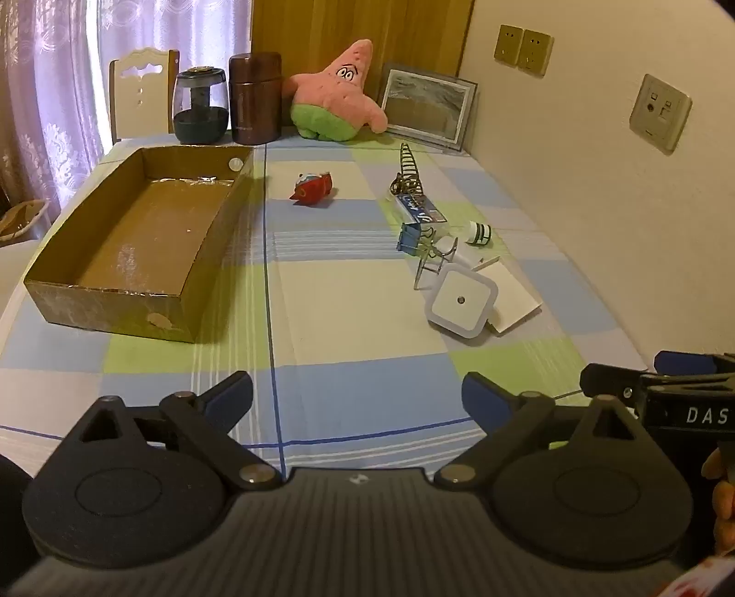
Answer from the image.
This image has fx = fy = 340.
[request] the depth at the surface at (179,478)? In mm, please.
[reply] 53 mm
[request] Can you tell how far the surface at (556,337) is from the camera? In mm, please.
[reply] 361 mm
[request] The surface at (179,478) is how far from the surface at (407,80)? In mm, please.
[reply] 820 mm
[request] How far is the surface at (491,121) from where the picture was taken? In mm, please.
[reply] 640 mm
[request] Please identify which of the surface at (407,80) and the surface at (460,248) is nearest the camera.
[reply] The surface at (460,248)
